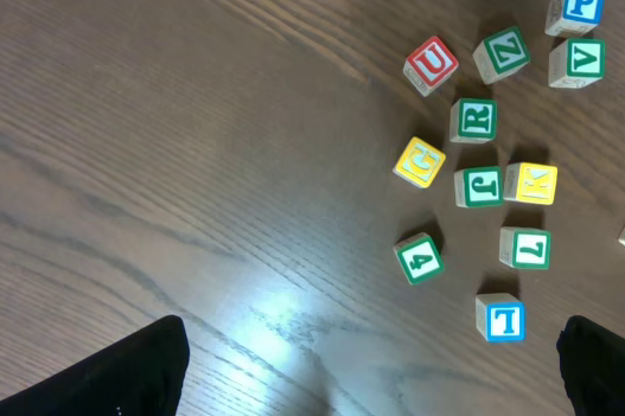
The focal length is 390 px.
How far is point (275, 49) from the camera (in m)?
0.32
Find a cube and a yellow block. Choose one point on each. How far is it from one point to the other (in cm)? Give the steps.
Cube: pixel (501, 55), depth: about 29.7 cm
Yellow block: pixel (421, 160), depth: about 29.8 cm
Difference in the image plane: about 10.2 cm
Depth difference = 29.8 - 29.7 = 0.1 cm
Distance = sqrt(difference in the image plane^2 + depth difference^2) = sqrt(10.2^2 + 0.1^2) = 10.2 cm
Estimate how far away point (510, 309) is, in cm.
30.1
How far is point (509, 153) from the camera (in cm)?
32.9
